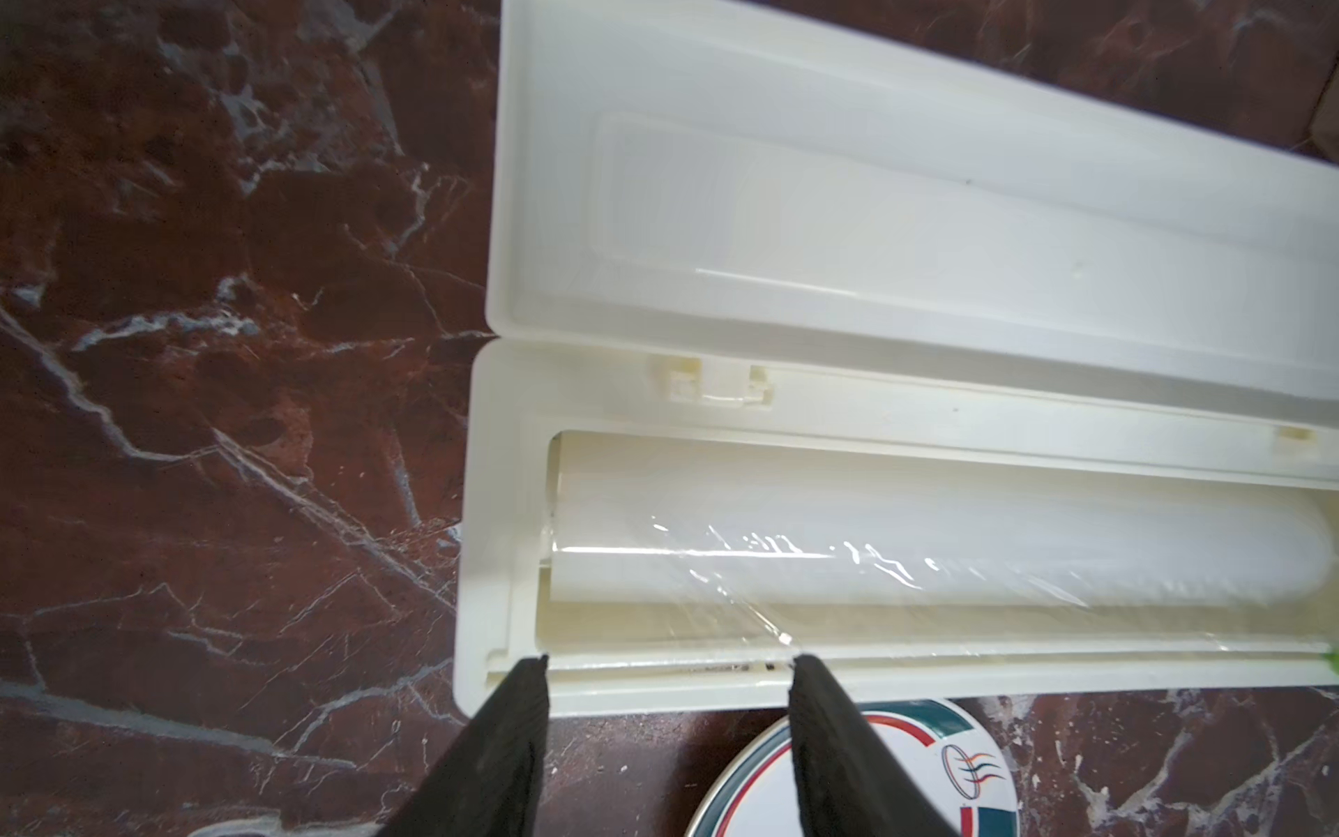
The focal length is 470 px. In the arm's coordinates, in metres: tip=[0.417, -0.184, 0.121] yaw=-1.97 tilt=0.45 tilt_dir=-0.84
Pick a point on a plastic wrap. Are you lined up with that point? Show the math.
Plastic wrap: pixel (722, 550)
Where the gripper would land: (639, 599)
Error right in the image ≈ 0.024 m
Error up in the image ≈ 0.011 m
Image right, in the arm's axes = (cos(yaw), sin(yaw)) = (cos(-1.97), sin(-1.97)) = (-0.389, -0.921)
Image up, in the arm's axes = (-sin(yaw), cos(yaw)) = (0.921, -0.389)
Move = error right × image right + error up × image up = 0.024 × (-0.389, -0.921) + 0.011 × (0.921, -0.389) = (0.001, -0.026) m
New position = tip + move = (0.417, -0.184) + (0.001, -0.026) = (0.418, -0.210) m
Length of the move = √(0.001² + (-0.026)²) = 0.026 m
Lined up (within 0.02 m)? 0.026 ≥ 0.02, so no
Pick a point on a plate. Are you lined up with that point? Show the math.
Plate: pixel (936, 739)
Where the gripper would land: (639, 599)
Error right in the image ≈ 0.157 m
Error up in the image ≈ -0.108 m
Image right, in the arm's axes = (cos(yaw), sin(yaw)) = (cos(-1.97), sin(-1.97)) = (-0.389, -0.921)
Image up, in the arm's axes = (-sin(yaw), cos(yaw)) = (0.921, -0.389)
Move = error right × image right + error up × image up = 0.157 × (-0.389, -0.921) + (-0.108) × (0.921, -0.389) = (-0.161, -0.103) m
New position = tip + move = (0.417, -0.184) + (-0.161, -0.103) = (0.256, -0.287) m
Length of the move = √((-0.161)² + (-0.103)²) = 0.191 m
Lined up (within 0.02 m)? 0.191 ≥ 0.02, so no
